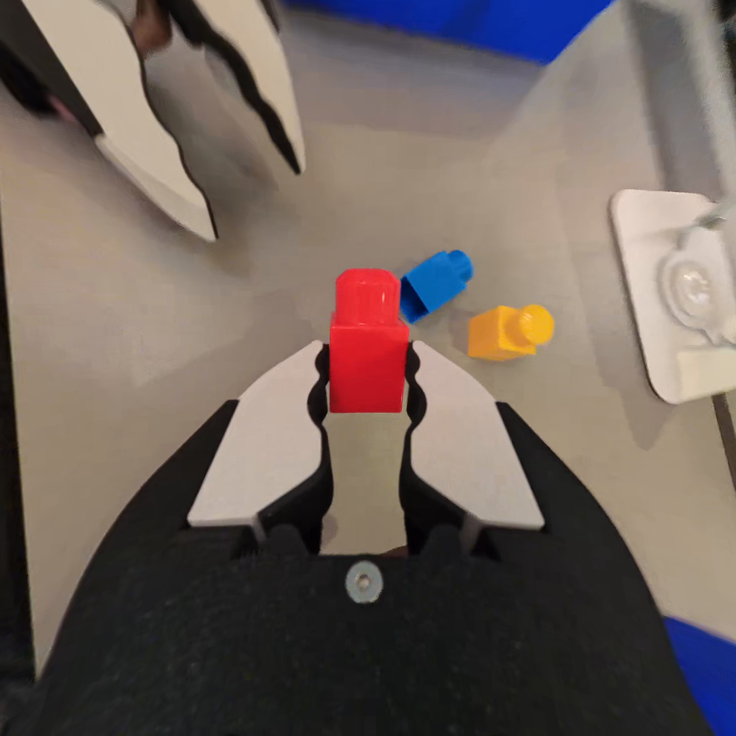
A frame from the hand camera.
Between the red block at (366, 358) and the white tray at (653, 303), the nearer to the camera turns out to be the red block.
Between the spot at (662, 602) and the spot at (166, 217), the nearer to the camera turns out to be the spot at (166, 217).
Between the spot at (591, 12) and the spot at (101, 116), the nearer to the camera turns out to be the spot at (101, 116).
Between the spot at (27, 501) and the spot at (584, 383), the nearer to the camera turns out to be the spot at (27, 501).
Measured point to point, the red block at (366, 358) and the white tray at (653, 303) are 35.8 cm apart.
